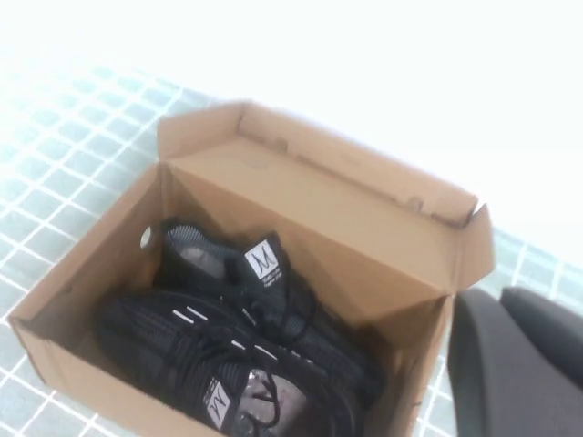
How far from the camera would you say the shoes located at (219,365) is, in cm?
Its depth is about 48.1 cm.
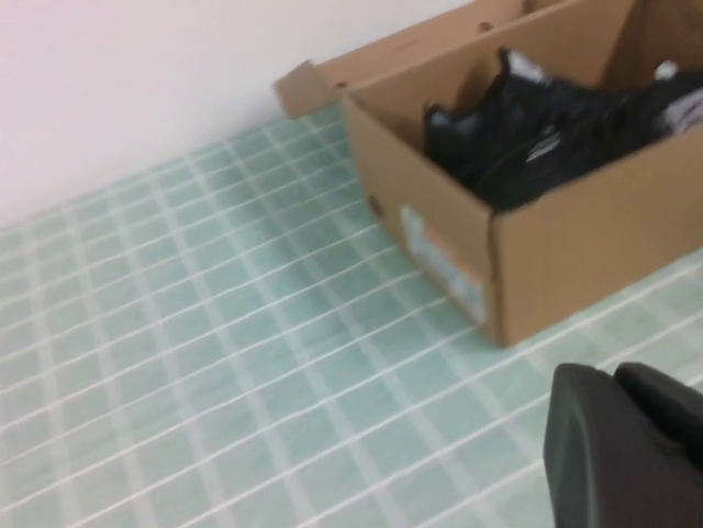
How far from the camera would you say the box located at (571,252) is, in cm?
Its depth is about 42.8 cm.
